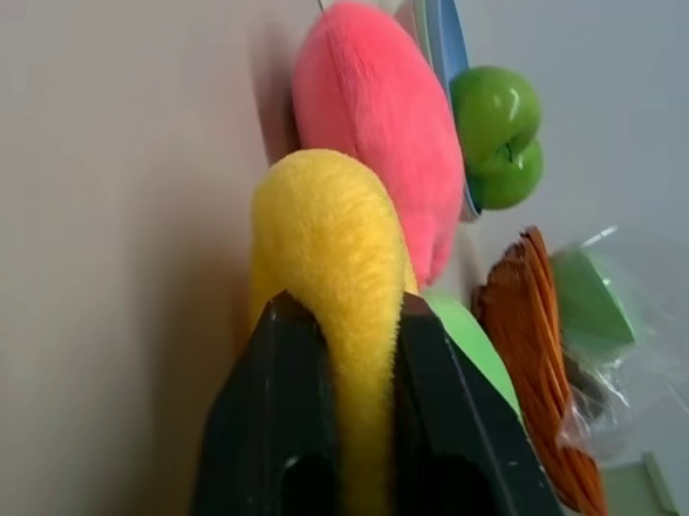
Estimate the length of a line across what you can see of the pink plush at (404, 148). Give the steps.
Actual span: about 7.7 cm
Opposite edges: (309, 35), (459, 213)
Span in the image = sqrt((459 - 309)^2 + (213 - 35)^2) = 233 px
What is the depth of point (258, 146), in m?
0.15
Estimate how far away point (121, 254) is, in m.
0.09
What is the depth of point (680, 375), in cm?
44.8
